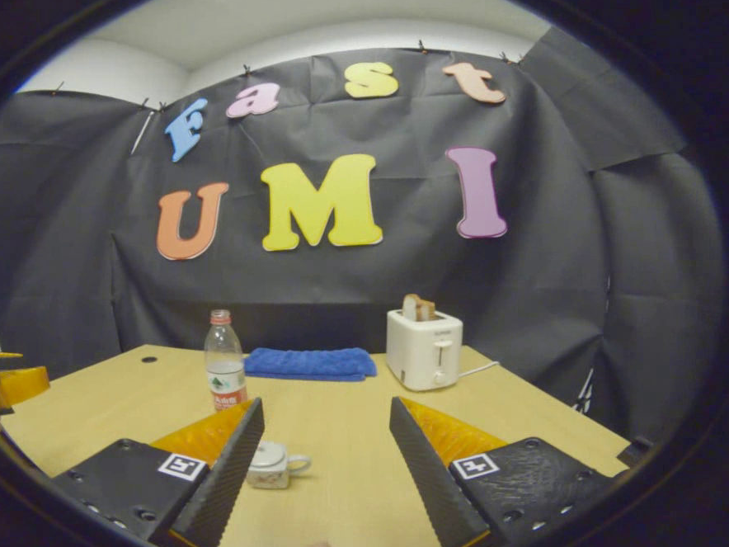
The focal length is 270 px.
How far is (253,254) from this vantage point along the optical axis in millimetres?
796

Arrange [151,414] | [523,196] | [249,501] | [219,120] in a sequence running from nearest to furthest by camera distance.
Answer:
[249,501], [151,414], [523,196], [219,120]

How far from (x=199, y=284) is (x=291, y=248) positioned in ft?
1.140

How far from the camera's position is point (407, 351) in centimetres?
55.5

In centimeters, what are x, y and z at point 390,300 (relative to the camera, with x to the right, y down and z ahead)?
(7.6, 8.5, 77.2)

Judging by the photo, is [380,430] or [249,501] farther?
[380,430]

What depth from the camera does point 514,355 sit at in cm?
75.1

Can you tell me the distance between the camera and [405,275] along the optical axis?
2.507 ft

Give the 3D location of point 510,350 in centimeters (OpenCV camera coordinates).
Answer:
(47.7, 25.6, 75.3)

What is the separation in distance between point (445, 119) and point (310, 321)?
0.877 meters

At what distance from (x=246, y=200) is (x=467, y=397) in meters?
0.897

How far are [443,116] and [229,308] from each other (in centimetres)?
102.0

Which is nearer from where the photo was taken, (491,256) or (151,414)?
(151,414)

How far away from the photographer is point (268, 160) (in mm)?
810

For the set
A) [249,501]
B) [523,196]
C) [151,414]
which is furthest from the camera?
[523,196]

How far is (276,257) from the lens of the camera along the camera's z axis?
792 mm

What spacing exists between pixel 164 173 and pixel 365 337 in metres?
1.092

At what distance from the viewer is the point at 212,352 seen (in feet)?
1.114

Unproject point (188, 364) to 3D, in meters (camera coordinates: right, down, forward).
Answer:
(-0.521, 0.298, 0.646)

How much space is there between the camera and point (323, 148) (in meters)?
0.793

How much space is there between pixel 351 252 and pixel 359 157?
1.114 feet

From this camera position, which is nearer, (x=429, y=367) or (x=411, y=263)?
(x=429, y=367)

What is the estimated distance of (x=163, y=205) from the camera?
2.699ft
